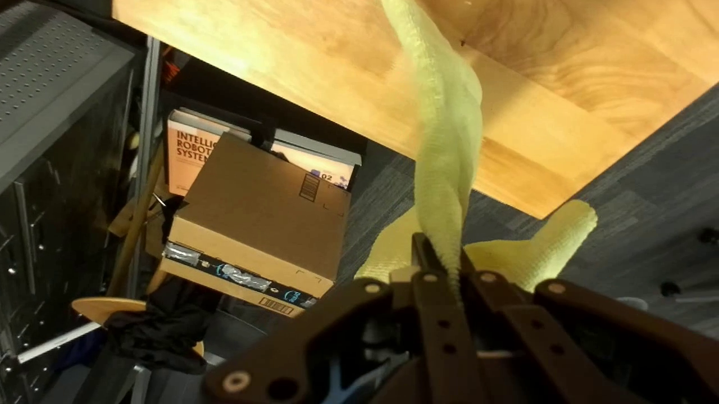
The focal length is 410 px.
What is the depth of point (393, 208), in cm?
178.9
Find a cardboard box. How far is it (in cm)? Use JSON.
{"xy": [260, 220], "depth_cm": 83.9}
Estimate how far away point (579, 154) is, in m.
0.464
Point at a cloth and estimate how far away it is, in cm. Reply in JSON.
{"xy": [153, 335], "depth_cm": 110.1}
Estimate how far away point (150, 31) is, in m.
0.429
